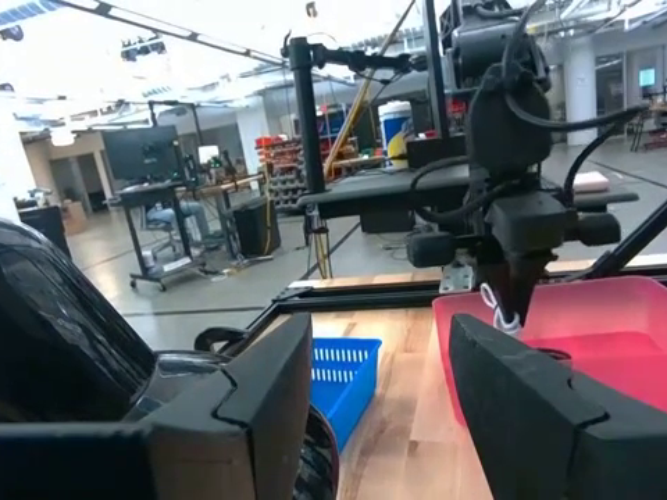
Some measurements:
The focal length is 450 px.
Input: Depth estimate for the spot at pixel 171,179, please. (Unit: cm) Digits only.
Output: 397.5
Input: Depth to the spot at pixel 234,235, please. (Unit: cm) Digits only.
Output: 433.7
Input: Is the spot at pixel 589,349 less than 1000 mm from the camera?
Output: yes
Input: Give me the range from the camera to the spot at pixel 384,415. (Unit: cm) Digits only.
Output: 45.9
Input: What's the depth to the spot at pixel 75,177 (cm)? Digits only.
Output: 505.9
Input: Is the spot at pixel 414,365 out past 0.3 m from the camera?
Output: yes
